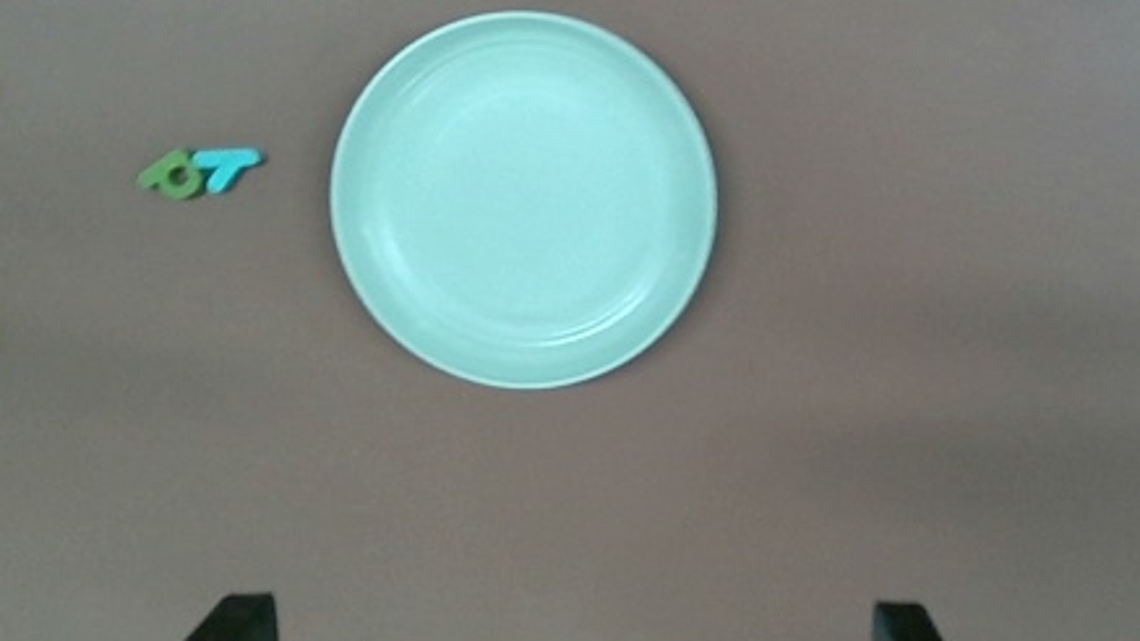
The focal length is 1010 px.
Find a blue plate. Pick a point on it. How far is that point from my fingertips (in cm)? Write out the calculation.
Where the fingertips would meet: pixel (584, 624), depth ≈ 16.4 cm
Blue plate: pixel (525, 207), depth ≈ 54.4 cm
Forward = object depth - fingertip depth = 54.4 - 16.4 = 38.0 cm
Right of the fingertips ≈ -5.6 cm
Down from the fingertips ≈ -8.6 cm
Distance = √(forward² + right² + down²) = √(38.0² + (-5.6)² + (-8.6)²) = 39.4 cm
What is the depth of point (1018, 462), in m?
0.57
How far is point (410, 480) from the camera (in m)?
0.58
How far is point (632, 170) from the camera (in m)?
0.54
